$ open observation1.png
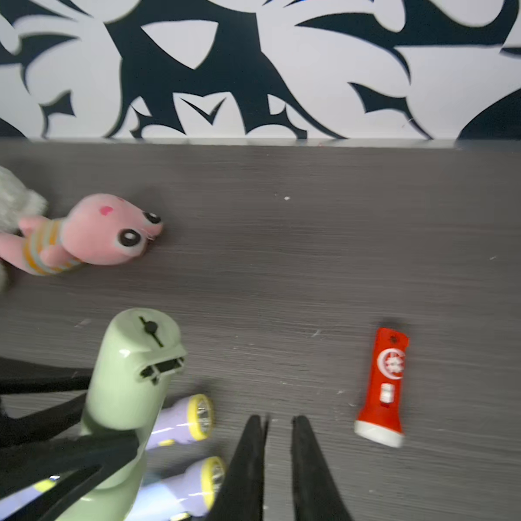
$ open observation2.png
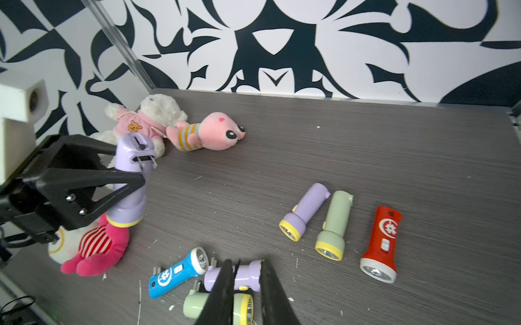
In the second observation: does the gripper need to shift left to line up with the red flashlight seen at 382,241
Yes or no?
No
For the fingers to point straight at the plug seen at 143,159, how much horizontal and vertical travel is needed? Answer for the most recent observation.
The in-plane displacement between the gripper axis and the plug seen at 143,159 amounts to 11.9 cm to the left and 0.3 cm up.
